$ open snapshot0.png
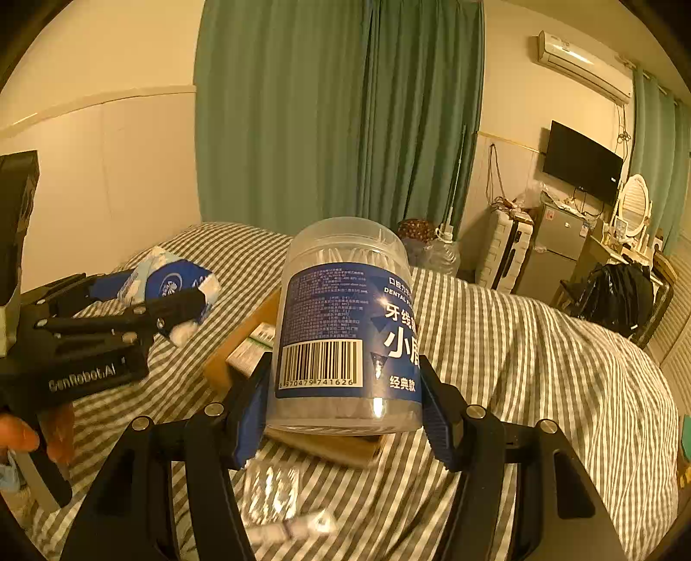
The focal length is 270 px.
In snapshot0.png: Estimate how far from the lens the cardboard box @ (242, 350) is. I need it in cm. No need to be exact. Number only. 29
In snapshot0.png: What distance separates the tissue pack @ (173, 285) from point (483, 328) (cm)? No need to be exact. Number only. 47
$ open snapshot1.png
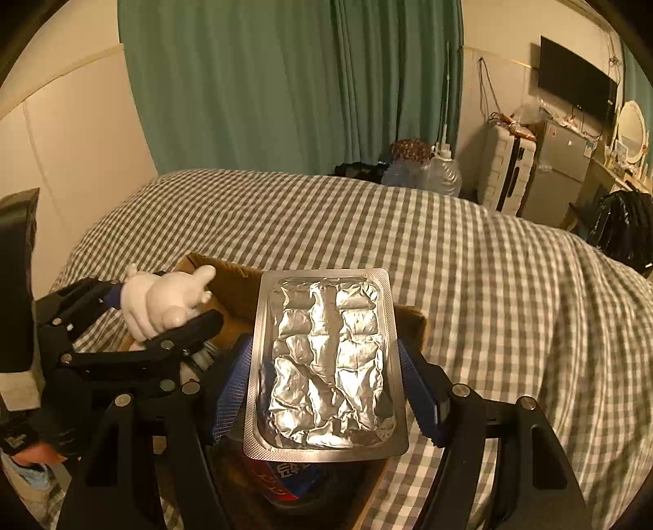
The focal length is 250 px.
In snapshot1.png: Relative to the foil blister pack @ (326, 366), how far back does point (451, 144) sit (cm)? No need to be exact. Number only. 141
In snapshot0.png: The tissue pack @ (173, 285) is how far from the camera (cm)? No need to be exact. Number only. 13
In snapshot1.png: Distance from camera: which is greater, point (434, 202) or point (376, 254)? point (434, 202)
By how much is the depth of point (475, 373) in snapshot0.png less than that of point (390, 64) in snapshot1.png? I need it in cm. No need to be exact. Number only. 92
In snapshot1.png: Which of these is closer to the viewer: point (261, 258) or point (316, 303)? point (316, 303)
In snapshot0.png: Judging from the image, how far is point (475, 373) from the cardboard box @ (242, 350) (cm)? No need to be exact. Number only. 33
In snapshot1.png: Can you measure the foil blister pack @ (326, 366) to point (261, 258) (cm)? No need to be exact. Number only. 25
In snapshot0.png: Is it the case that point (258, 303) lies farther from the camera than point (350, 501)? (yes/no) yes
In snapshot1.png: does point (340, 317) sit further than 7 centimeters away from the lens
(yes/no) yes
